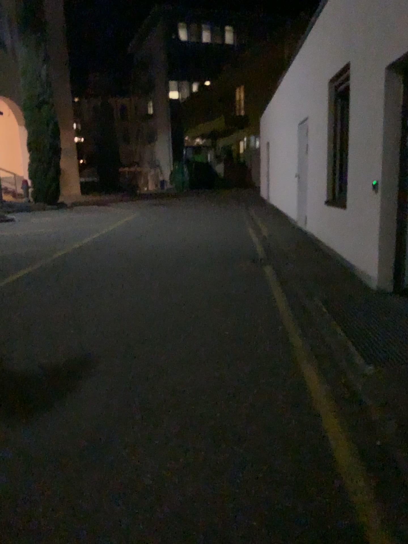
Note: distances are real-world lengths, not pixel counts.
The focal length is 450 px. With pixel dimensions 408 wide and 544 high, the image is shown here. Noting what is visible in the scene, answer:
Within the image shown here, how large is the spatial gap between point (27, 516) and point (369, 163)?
409cm

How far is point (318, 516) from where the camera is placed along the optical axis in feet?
5.88

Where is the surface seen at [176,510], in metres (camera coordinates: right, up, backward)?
(-0.11, -0.99, -1.81)

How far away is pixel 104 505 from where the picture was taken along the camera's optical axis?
1.84 meters

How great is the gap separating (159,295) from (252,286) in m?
1.03

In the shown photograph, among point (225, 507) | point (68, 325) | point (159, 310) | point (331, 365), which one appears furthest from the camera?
point (159, 310)

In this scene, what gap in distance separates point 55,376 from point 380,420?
2.04 m

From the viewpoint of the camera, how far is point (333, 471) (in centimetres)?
205

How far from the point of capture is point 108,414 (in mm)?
2527

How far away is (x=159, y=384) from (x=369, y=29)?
3.91 meters

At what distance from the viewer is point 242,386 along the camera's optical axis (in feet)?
9.32

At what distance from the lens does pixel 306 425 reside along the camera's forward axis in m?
2.41

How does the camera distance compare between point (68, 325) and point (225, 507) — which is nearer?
point (225, 507)

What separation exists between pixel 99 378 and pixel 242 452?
1.18m

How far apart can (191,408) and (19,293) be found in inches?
118

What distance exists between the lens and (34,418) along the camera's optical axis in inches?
98.1

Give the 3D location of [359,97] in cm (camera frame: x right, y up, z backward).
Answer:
(162, 175, -463)

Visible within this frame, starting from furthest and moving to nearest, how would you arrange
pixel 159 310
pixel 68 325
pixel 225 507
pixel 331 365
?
pixel 159 310 > pixel 68 325 > pixel 331 365 > pixel 225 507

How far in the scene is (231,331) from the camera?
374 cm

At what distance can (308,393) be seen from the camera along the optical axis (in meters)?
2.71

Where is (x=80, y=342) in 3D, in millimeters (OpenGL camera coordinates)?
(-979, -609, -3566)

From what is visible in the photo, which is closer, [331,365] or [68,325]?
[331,365]

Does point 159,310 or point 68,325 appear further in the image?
point 159,310
